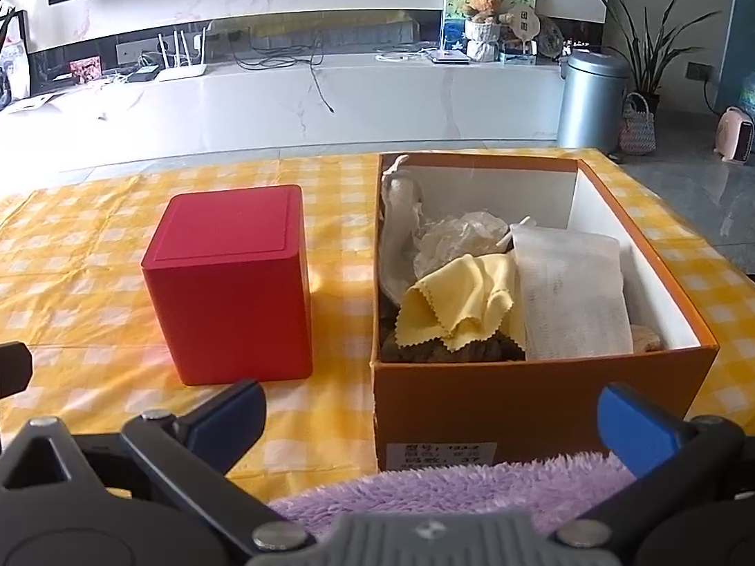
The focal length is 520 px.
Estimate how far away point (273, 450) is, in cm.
34.2
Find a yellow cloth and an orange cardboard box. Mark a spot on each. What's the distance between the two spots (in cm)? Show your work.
Yellow cloth: pixel (463, 305), depth ≈ 34.3 cm
Orange cardboard box: pixel (546, 399), depth ≈ 28.8 cm
Difference across the image ≈ 6.8 cm
Depth difference = 34.3 - 28.8 = 5.5 cm
Distance = √(difference across the image² + depth difference²) = √(6.8² + 5.5²) = 8.7 cm
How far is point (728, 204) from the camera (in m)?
1.742
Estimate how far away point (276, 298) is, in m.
0.359
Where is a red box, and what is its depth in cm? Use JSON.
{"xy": [231, 285], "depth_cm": 34.5}
